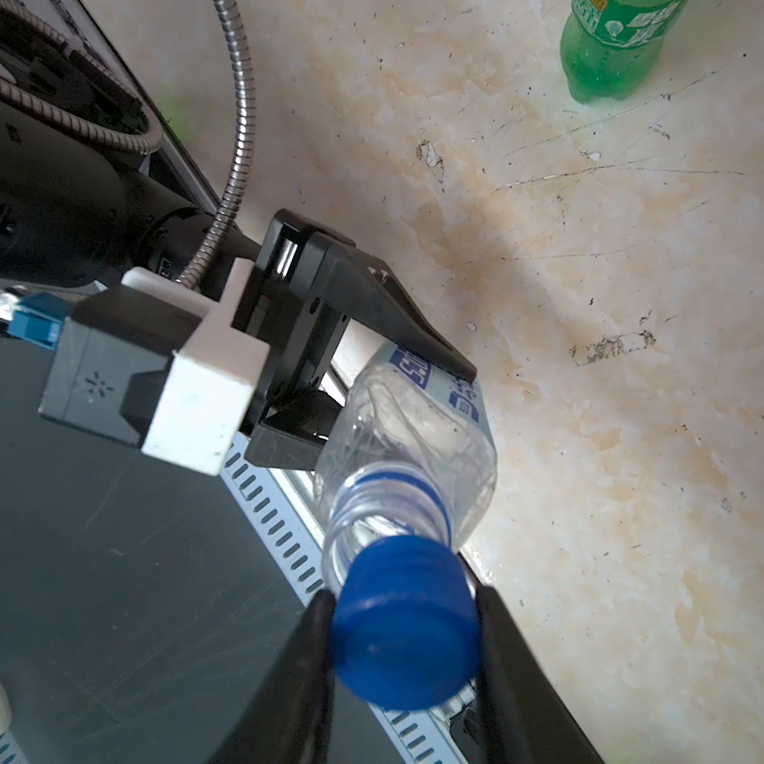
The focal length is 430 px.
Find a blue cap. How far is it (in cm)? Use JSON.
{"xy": [404, 629], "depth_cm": 7.6}
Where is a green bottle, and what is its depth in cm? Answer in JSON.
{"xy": [612, 33], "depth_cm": 23.5}
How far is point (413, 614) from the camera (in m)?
0.076
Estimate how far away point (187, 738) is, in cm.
38.8
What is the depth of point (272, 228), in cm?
17.3
